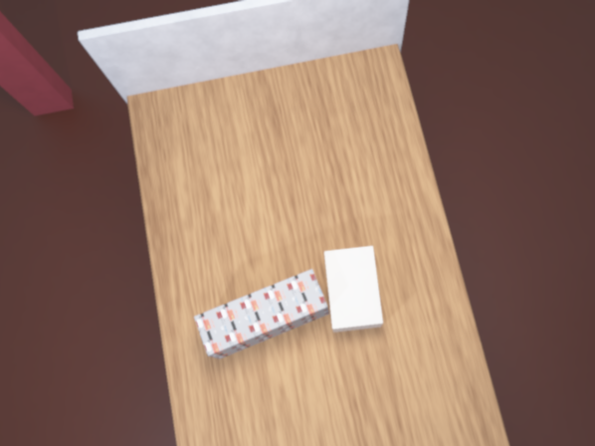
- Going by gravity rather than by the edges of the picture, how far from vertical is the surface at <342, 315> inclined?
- around 90°
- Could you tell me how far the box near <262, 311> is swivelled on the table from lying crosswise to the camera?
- around 21°
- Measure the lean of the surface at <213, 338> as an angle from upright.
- around 90°
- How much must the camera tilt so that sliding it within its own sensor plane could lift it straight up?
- around 71°
